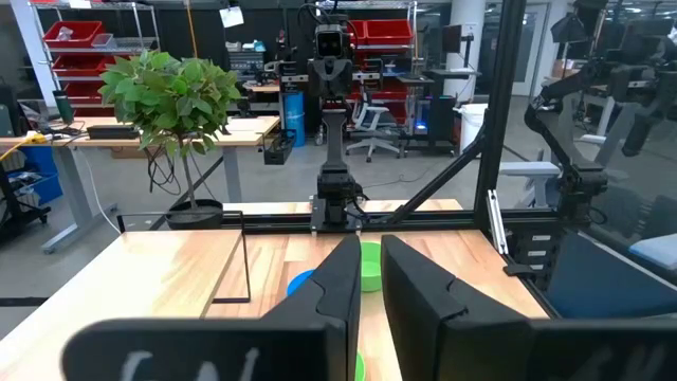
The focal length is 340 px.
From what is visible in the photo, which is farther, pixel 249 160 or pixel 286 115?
pixel 286 115

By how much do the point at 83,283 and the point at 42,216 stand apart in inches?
125.61

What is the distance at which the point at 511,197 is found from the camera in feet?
5.745

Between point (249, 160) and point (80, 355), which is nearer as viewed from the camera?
point (80, 355)

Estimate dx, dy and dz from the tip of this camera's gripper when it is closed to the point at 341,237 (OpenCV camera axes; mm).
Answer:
(-11, 87, 725)

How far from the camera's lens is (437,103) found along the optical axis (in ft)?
14.226

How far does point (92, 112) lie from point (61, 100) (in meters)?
2.623

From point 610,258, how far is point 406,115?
11.871 ft

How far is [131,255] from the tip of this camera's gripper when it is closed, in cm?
50.5

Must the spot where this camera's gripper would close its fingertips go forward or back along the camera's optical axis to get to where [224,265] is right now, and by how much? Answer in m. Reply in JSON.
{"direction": "forward", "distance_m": 0.369}

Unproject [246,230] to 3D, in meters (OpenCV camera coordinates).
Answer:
(-0.235, 0.090, 0.855)

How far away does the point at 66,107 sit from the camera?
2499mm

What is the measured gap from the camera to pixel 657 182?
4.034ft

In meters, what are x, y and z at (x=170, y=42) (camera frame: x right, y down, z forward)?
(-2.362, -2.094, 4.706)

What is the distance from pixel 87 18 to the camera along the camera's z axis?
4.511 m

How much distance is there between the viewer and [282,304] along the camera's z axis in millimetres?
64

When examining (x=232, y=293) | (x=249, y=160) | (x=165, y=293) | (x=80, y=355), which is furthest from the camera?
(x=249, y=160)

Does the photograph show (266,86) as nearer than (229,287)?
No

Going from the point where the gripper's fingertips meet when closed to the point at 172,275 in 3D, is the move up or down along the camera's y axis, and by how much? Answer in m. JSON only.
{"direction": "down", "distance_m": 0.090}

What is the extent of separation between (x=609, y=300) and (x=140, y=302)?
1.281 m

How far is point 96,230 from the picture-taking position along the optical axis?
8.803ft

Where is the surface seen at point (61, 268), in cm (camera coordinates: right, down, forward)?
(-183.1, 48.6, 221.9)

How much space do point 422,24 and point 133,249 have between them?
183.37 inches

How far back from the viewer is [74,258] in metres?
2.320

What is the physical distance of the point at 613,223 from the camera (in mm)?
1436

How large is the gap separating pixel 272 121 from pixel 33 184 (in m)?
2.201

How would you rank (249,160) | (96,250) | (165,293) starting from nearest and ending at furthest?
1. (165,293)
2. (96,250)
3. (249,160)
